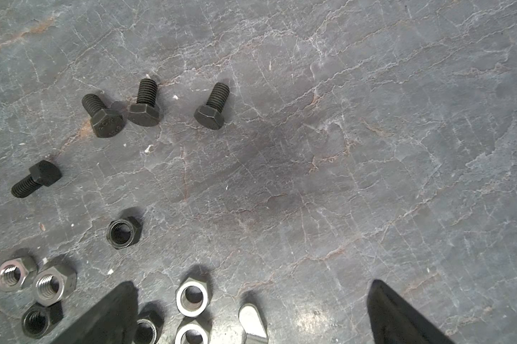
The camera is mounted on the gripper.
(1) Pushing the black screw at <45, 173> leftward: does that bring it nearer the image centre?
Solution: no
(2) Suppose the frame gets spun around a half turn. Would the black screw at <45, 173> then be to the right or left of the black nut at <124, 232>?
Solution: right
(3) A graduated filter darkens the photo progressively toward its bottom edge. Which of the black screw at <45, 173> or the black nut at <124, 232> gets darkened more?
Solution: the black nut
